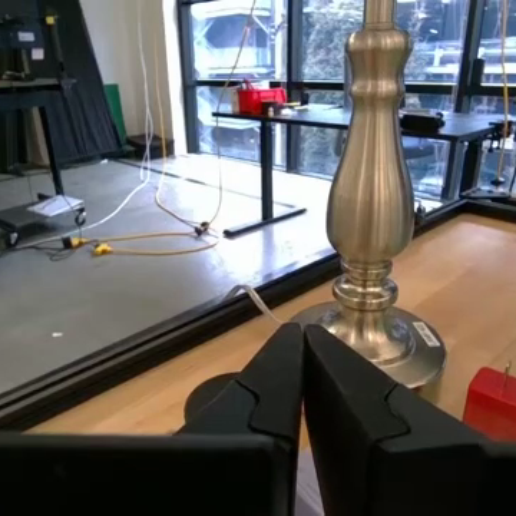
Taken left-right from the claw, the red plug block @ <510, 407> is located 13.5 centimeters right.
The approach depth from the fingertips to the red plug block @ <510, 407> is about 12.3 centimeters.
